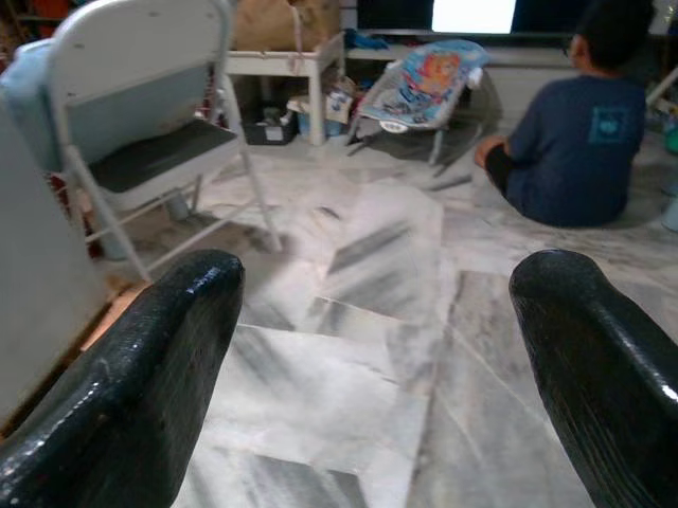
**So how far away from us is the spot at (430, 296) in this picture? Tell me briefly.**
That's 115.8 cm.

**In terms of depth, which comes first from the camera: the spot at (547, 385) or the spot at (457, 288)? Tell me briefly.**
The spot at (547, 385) sits closer.

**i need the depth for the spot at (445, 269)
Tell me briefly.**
The spot at (445, 269) sits about 123.8 cm away.

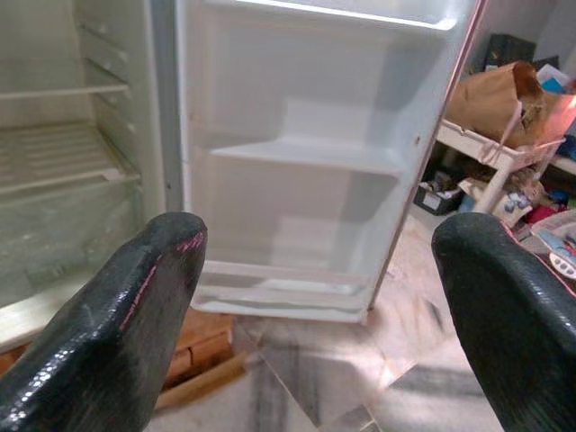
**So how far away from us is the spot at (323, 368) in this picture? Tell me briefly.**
That's 93.3 cm.

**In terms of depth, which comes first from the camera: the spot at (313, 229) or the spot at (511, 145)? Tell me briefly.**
The spot at (313, 229) sits closer.

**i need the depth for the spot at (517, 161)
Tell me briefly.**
The spot at (517, 161) sits about 134.6 cm away.

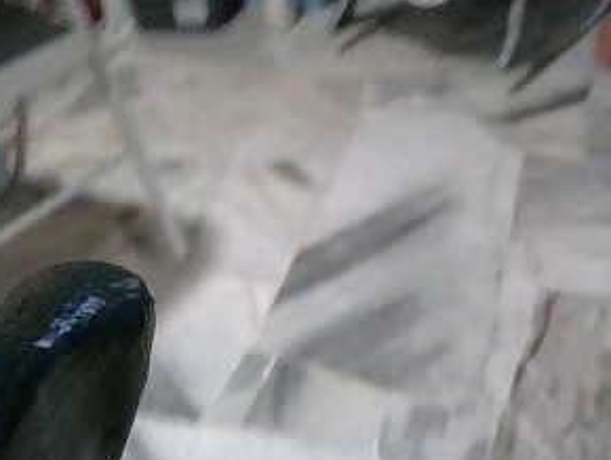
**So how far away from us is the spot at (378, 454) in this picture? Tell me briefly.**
That's 100.5 cm.

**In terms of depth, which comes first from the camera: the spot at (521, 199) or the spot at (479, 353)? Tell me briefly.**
The spot at (479, 353) sits closer.

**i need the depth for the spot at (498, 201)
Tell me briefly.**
The spot at (498, 201) sits about 134.8 cm away.

